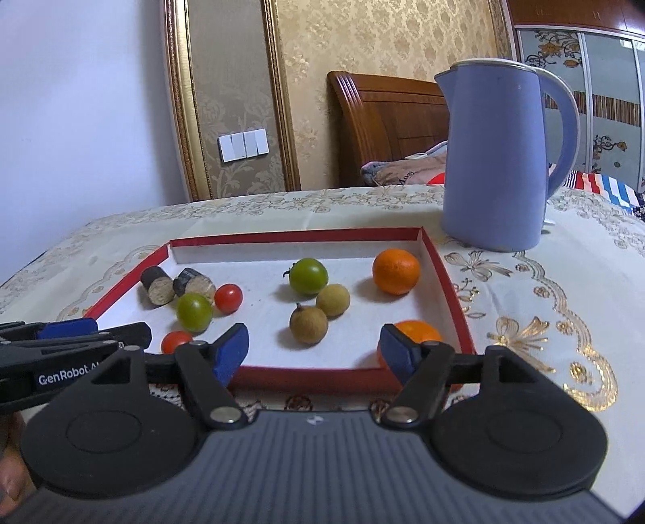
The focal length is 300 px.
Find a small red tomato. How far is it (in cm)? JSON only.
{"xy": [229, 295], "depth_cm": 26.5}
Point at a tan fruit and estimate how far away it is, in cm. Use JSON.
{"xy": [307, 323], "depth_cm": 21.7}
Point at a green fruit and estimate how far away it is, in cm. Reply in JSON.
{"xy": [307, 275], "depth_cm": 26.8}
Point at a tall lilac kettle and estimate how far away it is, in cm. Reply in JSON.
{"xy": [500, 184], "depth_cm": 29.5}
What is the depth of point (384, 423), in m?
0.055
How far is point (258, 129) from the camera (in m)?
0.986
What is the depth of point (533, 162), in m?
0.275
